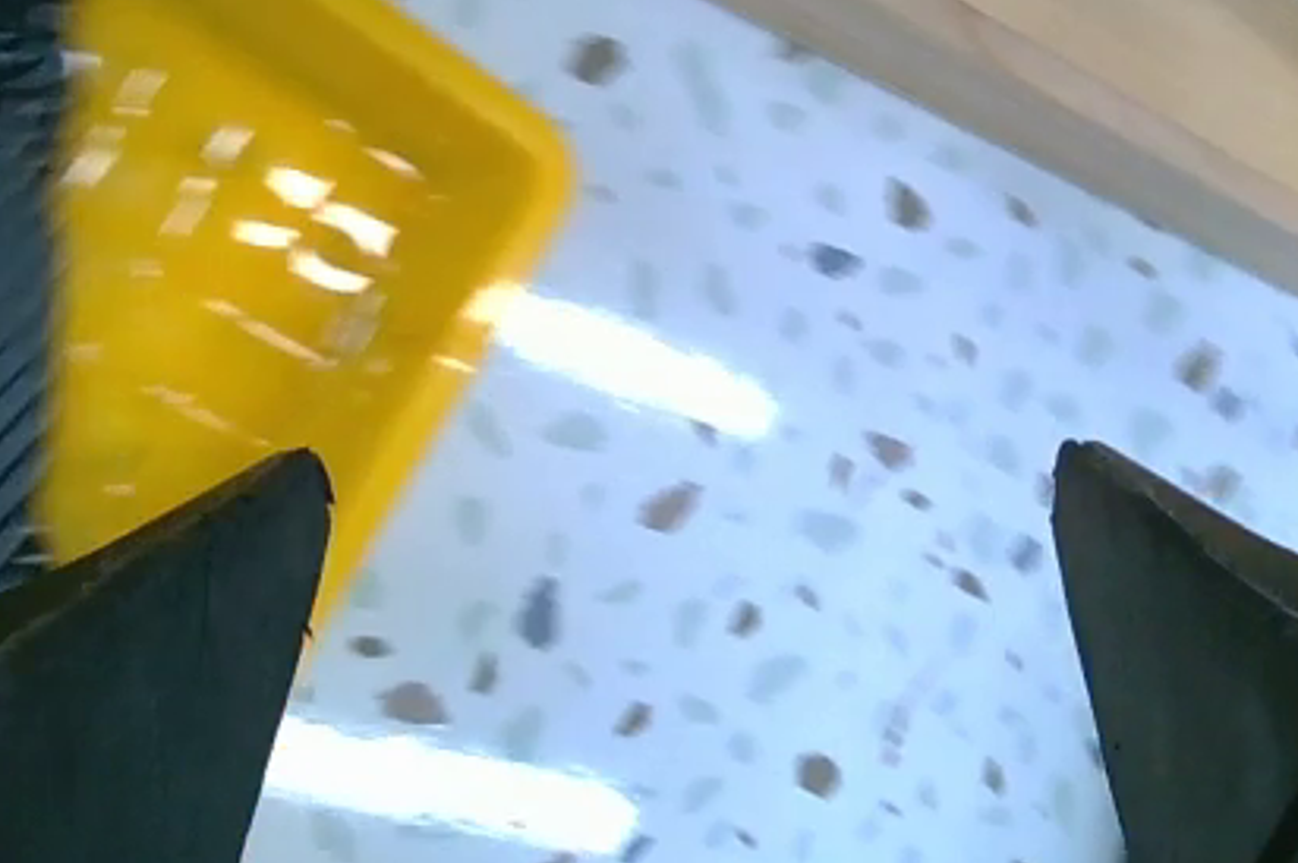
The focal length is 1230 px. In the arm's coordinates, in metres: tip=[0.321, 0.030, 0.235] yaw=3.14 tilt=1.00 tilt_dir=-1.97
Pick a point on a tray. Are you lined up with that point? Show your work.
Tray: at (310, 196)
Spot straight below the gripper: (302, 374)
Error right in the picture ≈ 0.002 m
Error up in the picture ≈ 0.049 m
Picture right, in the arm's axes = (cos(yaw), sin(yaw)) = (cos(3.14), sin(3.14)) = (-1.000, 0.002)
Picture up, in the arm's axes = (-sin(yaw), cos(yaw)) = (-0.002, -1.000)
Move = error right × picture right + error up × picture up = 0.002 × (-1.000, 0.002) + 0.049 × (-0.002, -1.000) = (-0.002, -0.049) m
New position = tip + move = (0.321, 0.030) + (-0.002, -0.049) = (0.319, -0.019) m
Distance to move = √((-0.002)² + (-0.049)²) = 0.049 m
Lined up (within 0.02 m)? 0.049 ≥ 0.02, so no
